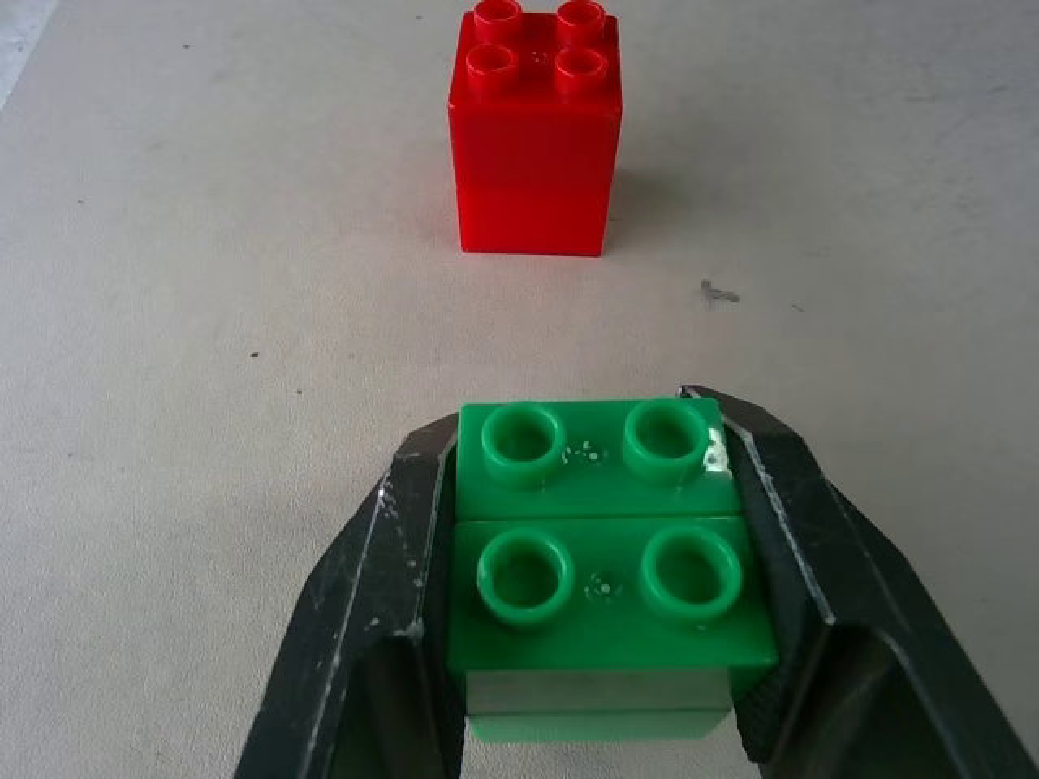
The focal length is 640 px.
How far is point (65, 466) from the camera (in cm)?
12.5
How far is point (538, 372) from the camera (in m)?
0.14
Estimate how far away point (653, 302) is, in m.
0.14
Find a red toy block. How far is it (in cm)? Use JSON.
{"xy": [536, 132], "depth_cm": 12.2}
